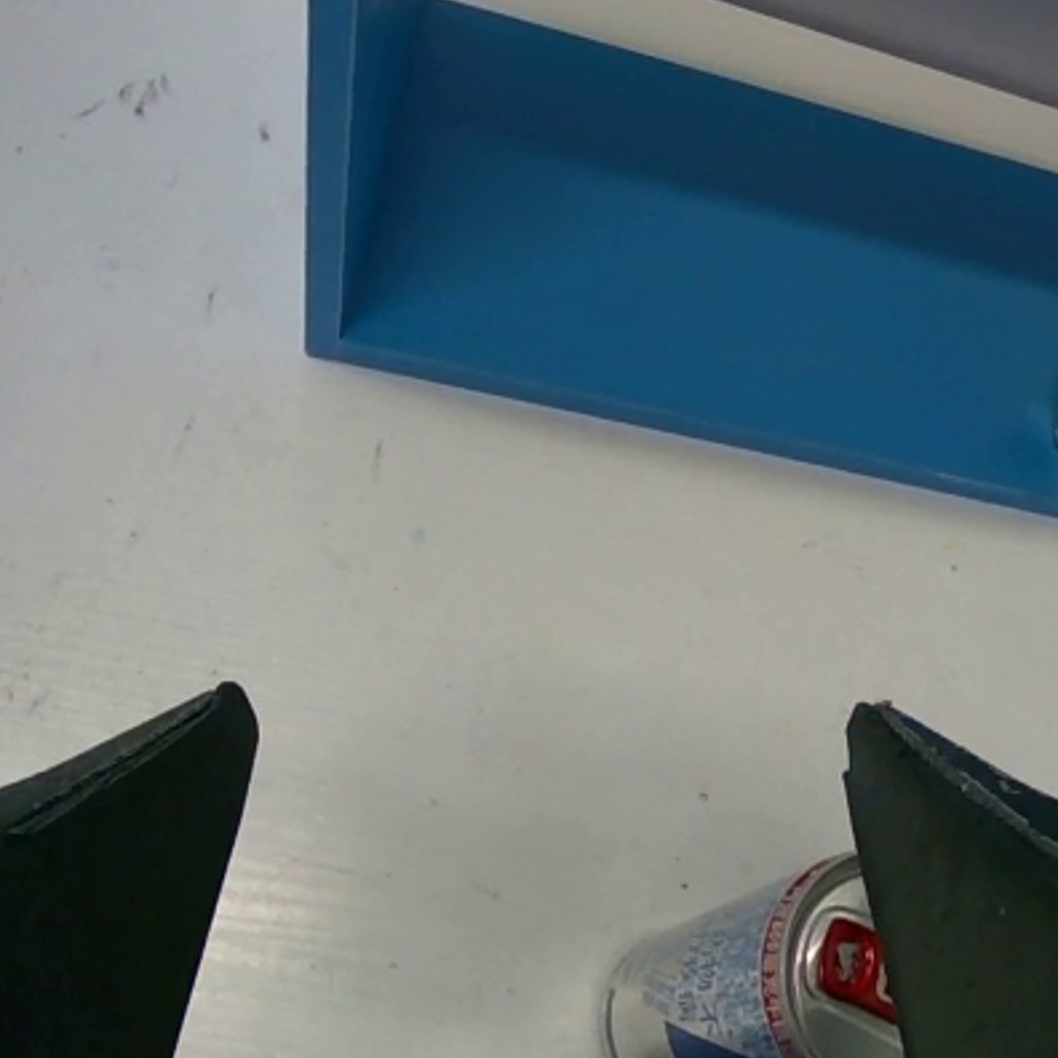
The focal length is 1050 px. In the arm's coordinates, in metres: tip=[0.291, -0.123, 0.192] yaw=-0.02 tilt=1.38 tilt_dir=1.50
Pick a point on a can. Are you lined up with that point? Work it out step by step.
Can: at (760, 997)
Going straight down, the gripper lands at: (397, 937)
Gap right in the image ≈ 0.056 m
Gap up in the image ≈ -0.029 m
Image right, in the arm's axes = (cos(yaw), sin(yaw)) = (cos(-0.02), sin(-0.02)) = (1.000, -0.020)
Image up, in the arm's axes = (-sin(yaw), cos(yaw)) = (0.020, 1.000)
Move = gap right × image right + gap up × image up = 0.056 × (1.000, -0.020) + (-0.029) × (0.020, 1.000) = (0.055, -0.030) m
Goal = tip + move = (0.291, -0.123) + (0.055, -0.030) = (0.346, -0.153) m
Distance to move = √(0.055² + (-0.030)²) = 0.063 m
Lined up (within 0.02 m)? 0.063 ≥ 0.02, so no
